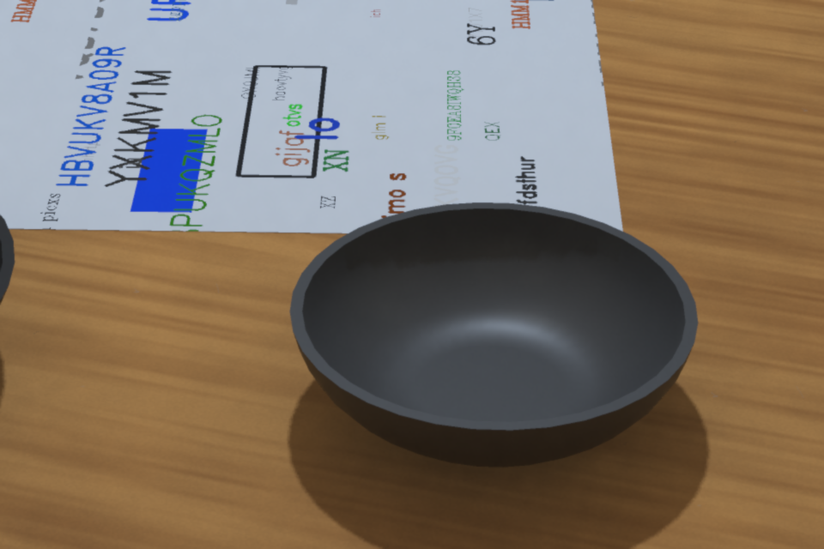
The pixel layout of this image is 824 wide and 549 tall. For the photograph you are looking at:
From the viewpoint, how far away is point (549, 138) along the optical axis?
2.097ft

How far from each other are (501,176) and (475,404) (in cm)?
11.7

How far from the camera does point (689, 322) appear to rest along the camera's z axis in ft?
1.667

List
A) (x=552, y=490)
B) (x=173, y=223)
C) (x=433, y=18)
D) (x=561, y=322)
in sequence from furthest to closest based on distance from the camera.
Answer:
(x=433, y=18)
(x=173, y=223)
(x=561, y=322)
(x=552, y=490)

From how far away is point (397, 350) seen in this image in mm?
538

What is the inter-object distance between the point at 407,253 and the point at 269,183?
81mm

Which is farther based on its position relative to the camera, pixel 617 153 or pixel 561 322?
pixel 617 153

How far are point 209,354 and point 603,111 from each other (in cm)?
17.0

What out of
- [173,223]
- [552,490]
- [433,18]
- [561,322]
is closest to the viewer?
[552,490]

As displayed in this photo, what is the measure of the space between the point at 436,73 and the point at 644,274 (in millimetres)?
161

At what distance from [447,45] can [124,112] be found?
0.358 ft

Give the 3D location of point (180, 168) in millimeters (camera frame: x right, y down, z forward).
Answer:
(-67, -31, 623)

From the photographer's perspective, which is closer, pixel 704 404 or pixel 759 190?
pixel 704 404

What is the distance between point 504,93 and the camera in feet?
2.174

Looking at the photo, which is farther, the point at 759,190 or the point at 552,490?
the point at 759,190

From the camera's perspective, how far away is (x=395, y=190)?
613 millimetres

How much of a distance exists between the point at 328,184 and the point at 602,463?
14.6cm

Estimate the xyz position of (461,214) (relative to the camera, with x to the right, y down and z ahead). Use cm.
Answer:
(1.3, -1.6, 55.1)

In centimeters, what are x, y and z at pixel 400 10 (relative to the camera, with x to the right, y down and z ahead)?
(-0.4, -8.8, 71.1)

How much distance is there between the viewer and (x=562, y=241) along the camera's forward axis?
21.63 inches

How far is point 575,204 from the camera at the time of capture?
60.7 cm

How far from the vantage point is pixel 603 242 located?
54.3cm

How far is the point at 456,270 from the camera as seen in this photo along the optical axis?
0.553 metres
